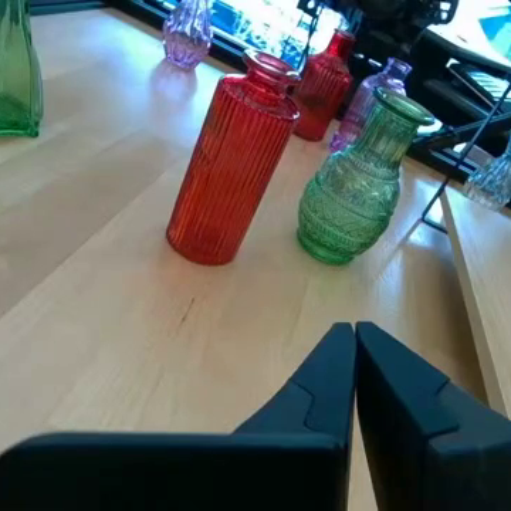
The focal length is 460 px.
If a reach ended at the red vase at (x=251, y=118) instead of the green vase at (x=349, y=199), which way must the arm go to fix it, right or left? Right
If the robot clears objects from left to right in the image, which does it pick first, the red vase at (x=251, y=118) or the green vase at (x=349, y=199)? The red vase
